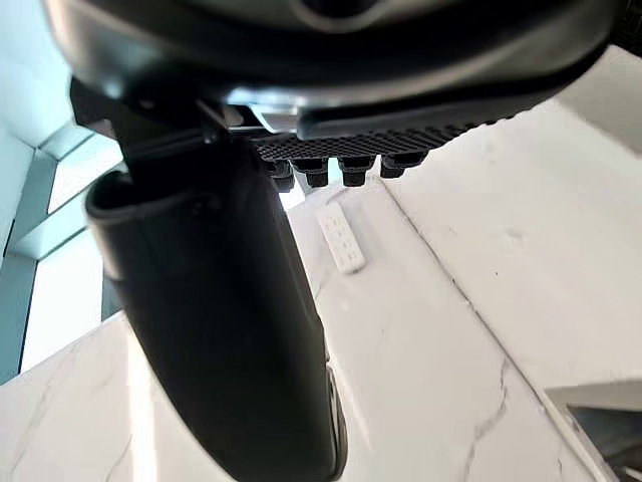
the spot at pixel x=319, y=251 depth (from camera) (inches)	31.9
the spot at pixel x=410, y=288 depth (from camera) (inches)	26.6
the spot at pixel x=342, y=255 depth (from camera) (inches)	29.6
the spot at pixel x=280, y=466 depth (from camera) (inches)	2.8
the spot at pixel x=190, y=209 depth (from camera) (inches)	1.8
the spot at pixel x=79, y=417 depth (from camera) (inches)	38.1
